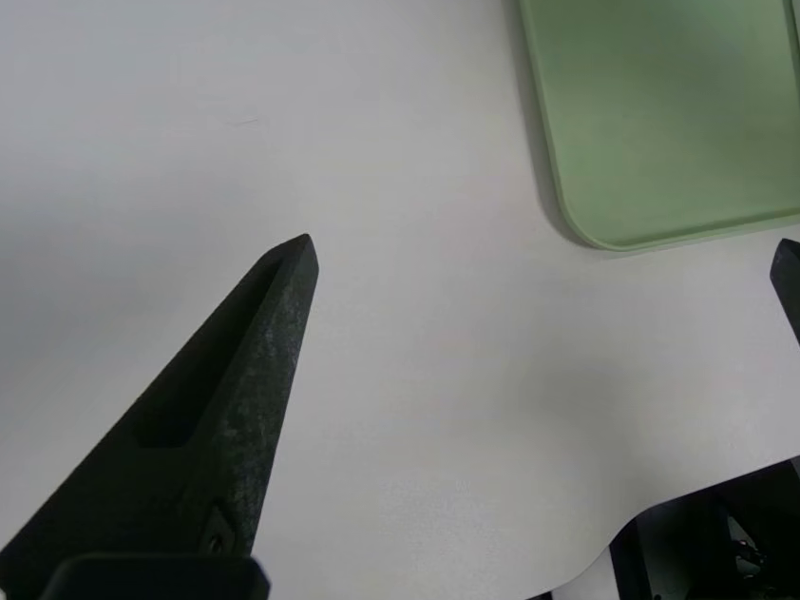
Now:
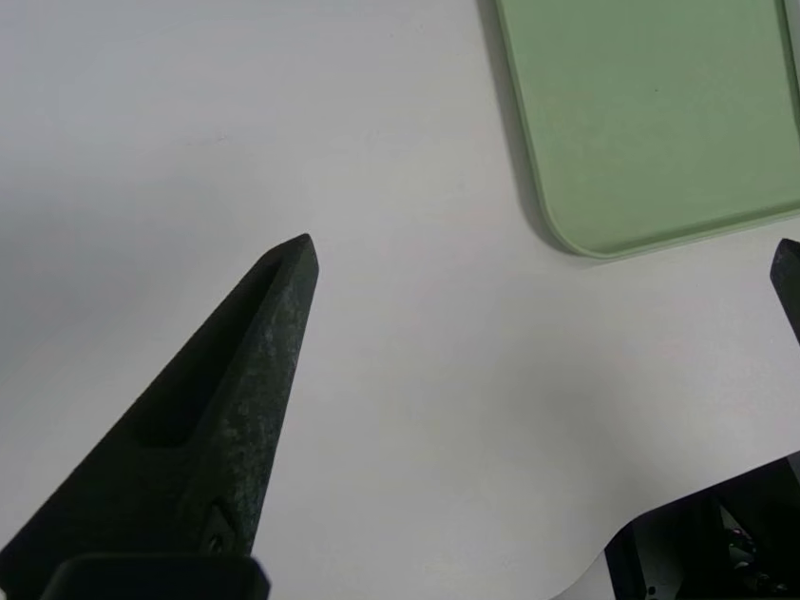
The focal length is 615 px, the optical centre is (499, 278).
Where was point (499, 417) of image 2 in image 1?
[511, 404]
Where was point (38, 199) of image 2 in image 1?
[78, 172]
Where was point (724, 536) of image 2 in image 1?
[731, 547]
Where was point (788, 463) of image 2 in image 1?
[792, 466]
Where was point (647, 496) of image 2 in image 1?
[655, 491]
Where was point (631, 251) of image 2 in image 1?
[643, 247]
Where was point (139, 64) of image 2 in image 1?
[179, 49]
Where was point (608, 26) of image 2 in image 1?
[625, 32]
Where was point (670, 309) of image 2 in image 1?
[680, 306]
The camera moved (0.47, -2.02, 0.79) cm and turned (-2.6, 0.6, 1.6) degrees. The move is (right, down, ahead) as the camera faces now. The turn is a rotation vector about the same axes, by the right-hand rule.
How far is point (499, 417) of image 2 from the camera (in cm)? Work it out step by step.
Match in image 1: (511, 404)
Lens distortion: small
Corrected for the turn = (511, 404) rotated by (2.6, -0.6, -1.6) degrees = (508, 375)
Parallax in y = 375 - 417 = -42 px
Pixels from centre = 375 - 278 = 97 px
Depth = (focal length * move down - pixels from centre * move ahead) / parallax = (615 * (-2.02) - 97 * 0.79) / (-42) = (-1242.3 - 76.63) / (-42) = -1318.93 / (-42) = 31.4 cm
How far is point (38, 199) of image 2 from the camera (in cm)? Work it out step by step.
Match in image 1: (78, 172)
Lens distortion: small
Corrected for the turn = (78, 172) rotated by (2.6, -0.6, -1.6) degrees = (62, 154)
Parallax in y = 154 - 199 = -45 px
Pixels from centre = 154 - 278 = -124 px
Depth = (focal length * move down - pixels from centre * move ahead) / parallax = (615 * (-2.02) - (-124) * 0.79) / (-45) = (-1242.3 - (-97.96)) / (-45) = -1144.34 / (-45) = 25.4 cm
